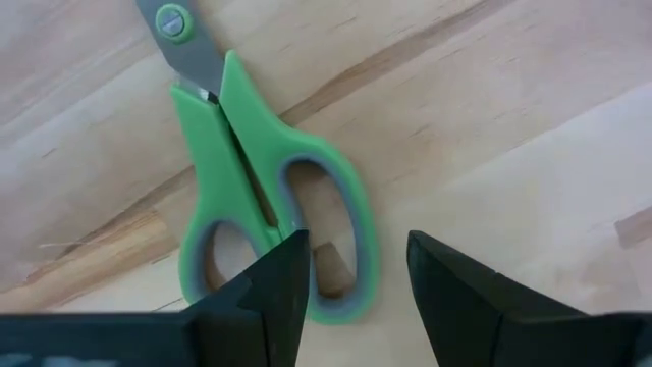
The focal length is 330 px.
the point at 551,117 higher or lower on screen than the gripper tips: higher
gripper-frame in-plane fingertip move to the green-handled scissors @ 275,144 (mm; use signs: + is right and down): [-28, -31]
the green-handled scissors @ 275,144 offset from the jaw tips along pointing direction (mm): 10
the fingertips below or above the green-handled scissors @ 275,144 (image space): below
